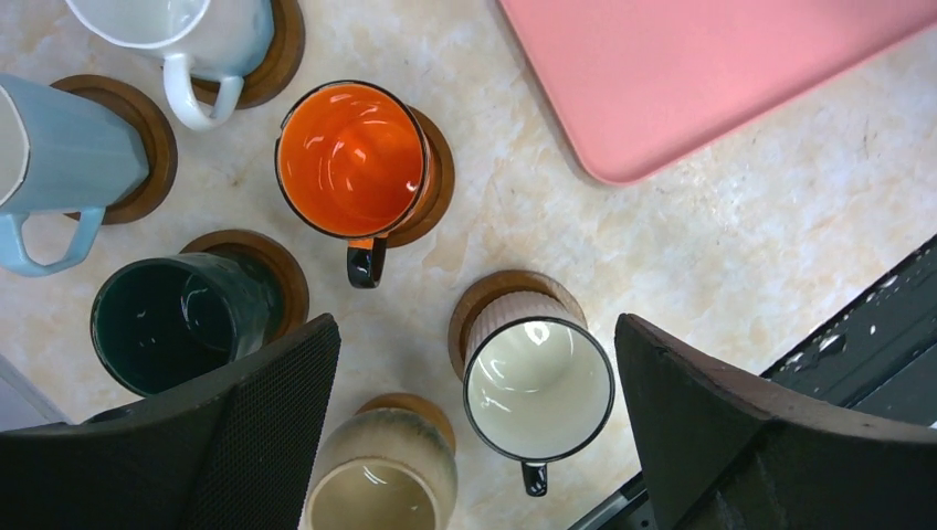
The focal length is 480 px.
<question>Where does the beige mug at [385, 479] sit, left or right, with respect to the gripper?
a) right
b) left</question>
<answer>b</answer>
<question>How much reach is still needed along the approach axis to get level with the brown coaster at [141, 120]?
a) 5 inches
b) 9 inches
c) 15 inches</question>
<answer>b</answer>
<question>Need depth of the beige mug at [385, 479] from the camera.
a) 45 inches
b) 26 inches
c) 15 inches</question>
<answer>c</answer>
<question>Please find the distance between the dark cup at [187, 311] and the gripper's fingertips.
a) 12 inches
b) 56 inches
c) 5 inches
d) 26 inches</question>
<answer>a</answer>
<question>Looking down from my wrist, is the brown coaster at [141, 120] off to my left?
a) No
b) Yes</question>
<answer>b</answer>
